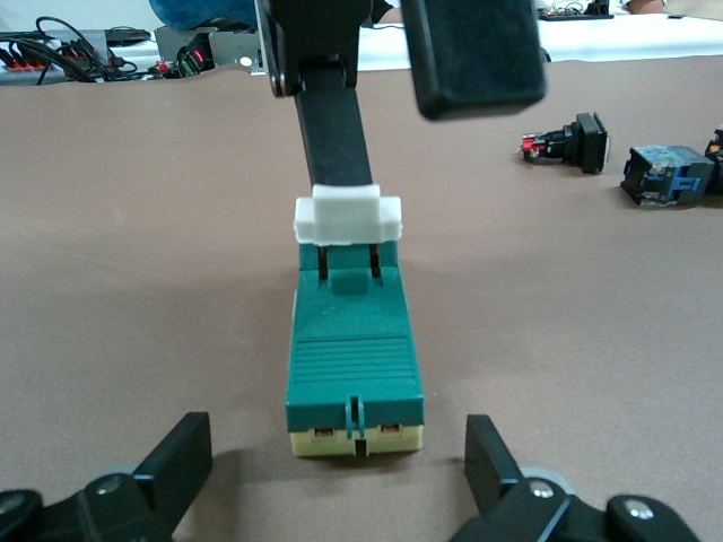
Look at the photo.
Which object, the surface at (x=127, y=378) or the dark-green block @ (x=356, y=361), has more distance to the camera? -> the surface at (x=127, y=378)
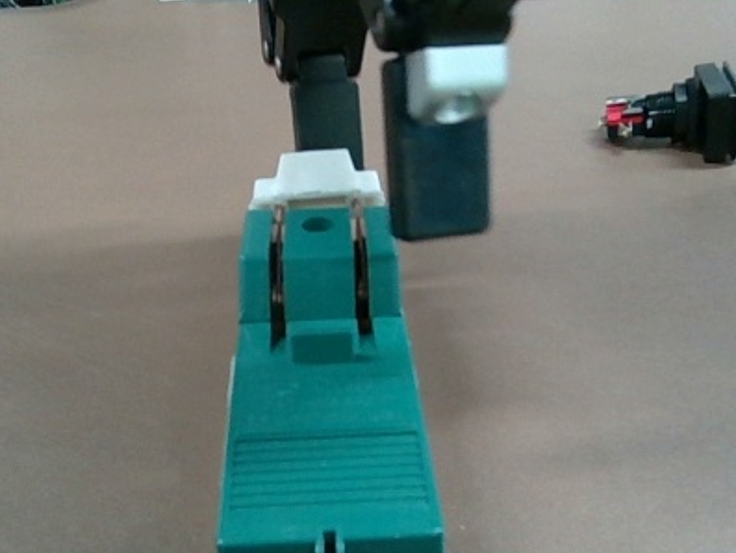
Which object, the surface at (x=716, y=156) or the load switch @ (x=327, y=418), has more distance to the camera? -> the surface at (x=716, y=156)
